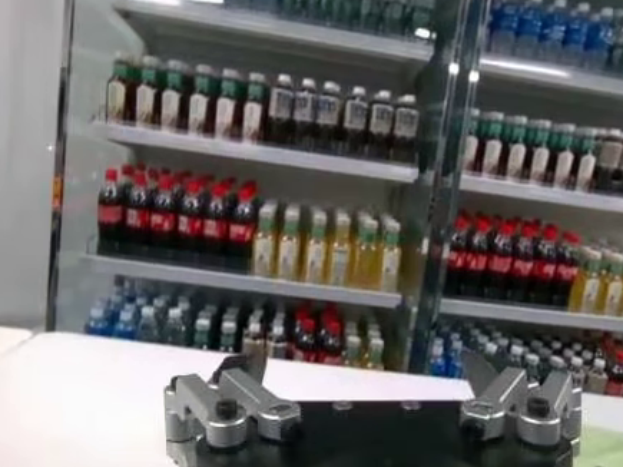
Seen from the camera, the point at <265, 179> lies at a depth of 1.6m.
The camera is separated from the point at <443, 162> by 1.2m.
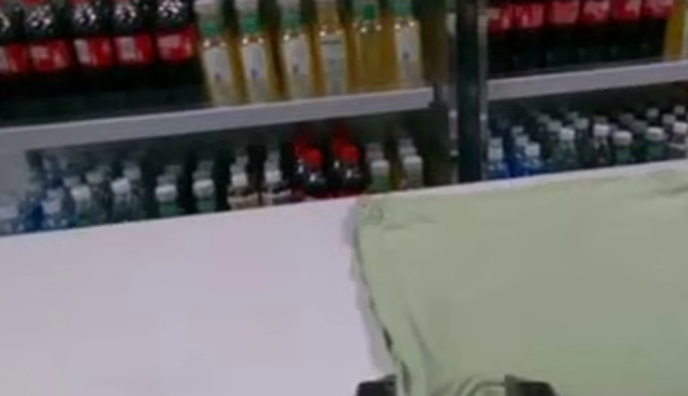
Seen from the camera, the point at <149, 264> lies at a depth of 0.4m.
The camera is separated from the point at <104, 26> by 1.2m.
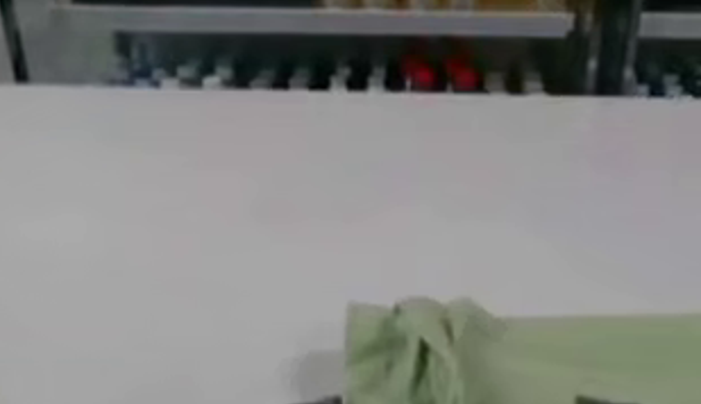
Seen from the camera, the point at <448, 166> lies at a depth of 0.5m.
The camera is separated from the point at <513, 57> by 1.5m.
